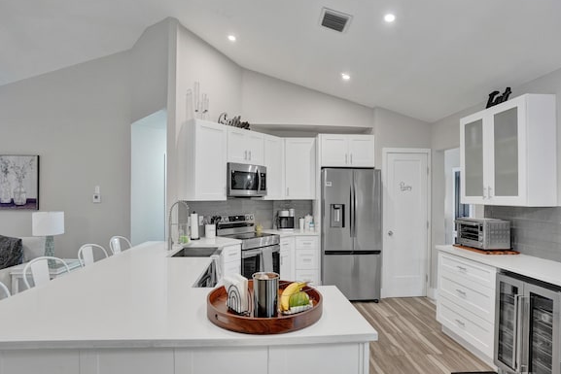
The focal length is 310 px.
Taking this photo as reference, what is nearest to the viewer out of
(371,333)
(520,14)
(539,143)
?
(371,333)

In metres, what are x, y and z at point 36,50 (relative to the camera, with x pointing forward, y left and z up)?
(3.77, 2.99, 1.68)

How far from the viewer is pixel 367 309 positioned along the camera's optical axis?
407 cm

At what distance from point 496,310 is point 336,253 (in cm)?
201

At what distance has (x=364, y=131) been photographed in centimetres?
493

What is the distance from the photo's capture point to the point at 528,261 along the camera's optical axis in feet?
8.48

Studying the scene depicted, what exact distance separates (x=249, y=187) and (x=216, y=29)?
186cm

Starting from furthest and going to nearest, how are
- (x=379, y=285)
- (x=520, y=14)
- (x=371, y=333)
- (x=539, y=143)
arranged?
1. (x=379, y=285)
2. (x=539, y=143)
3. (x=520, y=14)
4. (x=371, y=333)

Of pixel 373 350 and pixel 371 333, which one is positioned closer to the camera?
pixel 371 333

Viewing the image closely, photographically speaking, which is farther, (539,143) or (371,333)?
(539,143)

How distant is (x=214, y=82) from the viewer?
4.01 m

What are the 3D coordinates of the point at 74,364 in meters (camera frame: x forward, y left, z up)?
(1.13, 0.75, -0.65)

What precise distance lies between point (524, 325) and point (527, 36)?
6.71ft

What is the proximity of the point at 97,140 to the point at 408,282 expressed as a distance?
4.80 m

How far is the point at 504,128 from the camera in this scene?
275 centimetres

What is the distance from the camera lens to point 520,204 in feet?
8.44

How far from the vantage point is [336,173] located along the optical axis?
433cm

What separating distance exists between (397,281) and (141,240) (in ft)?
12.0

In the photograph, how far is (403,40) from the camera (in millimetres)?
2749

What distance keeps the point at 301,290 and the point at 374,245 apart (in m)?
3.09

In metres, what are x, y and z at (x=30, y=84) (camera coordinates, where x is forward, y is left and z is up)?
(4.22, 3.43, 1.41)

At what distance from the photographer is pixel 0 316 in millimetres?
1320

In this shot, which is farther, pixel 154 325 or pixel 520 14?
pixel 520 14
